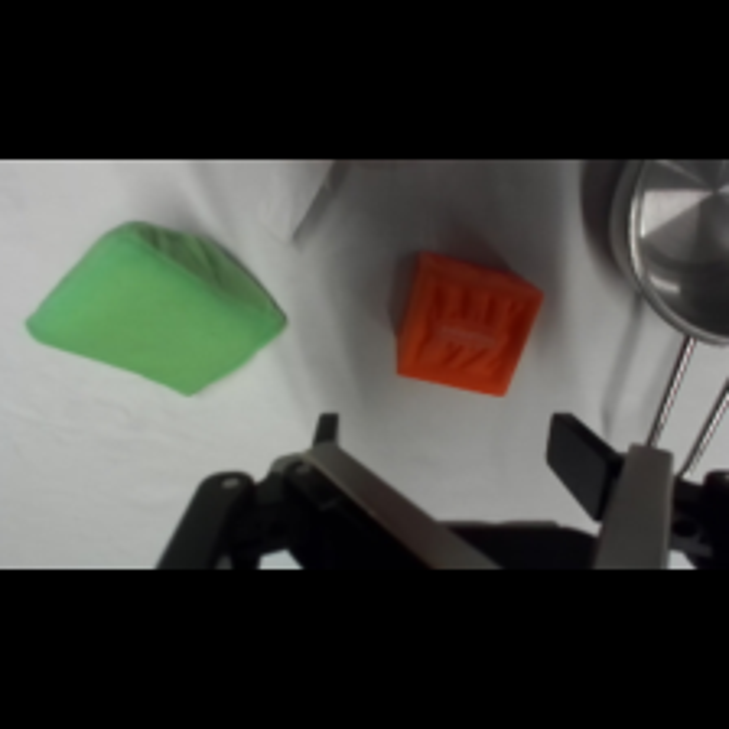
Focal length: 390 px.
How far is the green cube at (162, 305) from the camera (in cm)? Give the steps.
Real size ≈ 8.2 cm
Endpoints: (138, 373), (188, 235)
Apparent size = √((188 − 138)² + (373 − 235)²) = 147 px
Distance = focal length × real size / apparent size = 390 × 8.2 / 147 = 21.8 cm
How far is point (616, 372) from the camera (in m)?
0.242
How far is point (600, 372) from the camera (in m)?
0.242
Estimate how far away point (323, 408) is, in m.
0.264
